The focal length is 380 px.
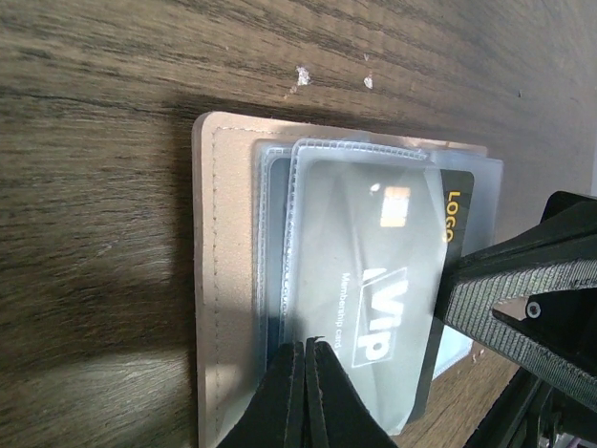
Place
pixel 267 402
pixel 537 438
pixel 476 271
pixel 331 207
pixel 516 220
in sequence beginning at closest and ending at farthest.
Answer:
pixel 267 402
pixel 331 207
pixel 476 271
pixel 516 220
pixel 537 438

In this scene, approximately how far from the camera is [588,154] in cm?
52.6

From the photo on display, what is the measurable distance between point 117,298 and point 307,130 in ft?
0.19

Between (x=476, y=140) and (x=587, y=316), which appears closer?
(x=587, y=316)

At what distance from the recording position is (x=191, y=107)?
8.0 centimetres

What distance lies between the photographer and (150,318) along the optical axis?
77 mm

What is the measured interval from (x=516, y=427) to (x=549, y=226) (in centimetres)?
28.2

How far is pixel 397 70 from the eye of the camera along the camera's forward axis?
14.0 centimetres

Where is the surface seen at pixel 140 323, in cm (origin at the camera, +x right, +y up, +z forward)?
(-3.2, -2.0, 7.6)

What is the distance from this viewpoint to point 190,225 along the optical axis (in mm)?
82

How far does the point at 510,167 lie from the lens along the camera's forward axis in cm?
25.6

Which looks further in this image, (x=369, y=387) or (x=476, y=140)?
(x=476, y=140)

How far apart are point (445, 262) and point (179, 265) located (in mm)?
80

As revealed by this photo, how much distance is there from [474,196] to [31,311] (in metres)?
0.12

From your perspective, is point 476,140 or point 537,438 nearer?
point 476,140

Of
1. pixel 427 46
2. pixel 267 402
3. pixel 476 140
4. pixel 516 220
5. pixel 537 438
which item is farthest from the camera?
pixel 537 438

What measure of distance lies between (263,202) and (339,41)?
2.44 inches

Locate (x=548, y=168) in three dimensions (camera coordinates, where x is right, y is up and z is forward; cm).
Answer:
(23.6, 5.2, 34.7)

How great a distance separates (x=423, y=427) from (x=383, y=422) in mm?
77

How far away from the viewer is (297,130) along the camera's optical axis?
0.09 m

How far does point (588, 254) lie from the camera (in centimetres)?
10.6

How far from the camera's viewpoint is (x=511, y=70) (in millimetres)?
241

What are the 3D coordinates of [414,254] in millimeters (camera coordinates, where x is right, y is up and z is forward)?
(34, -9, 109)
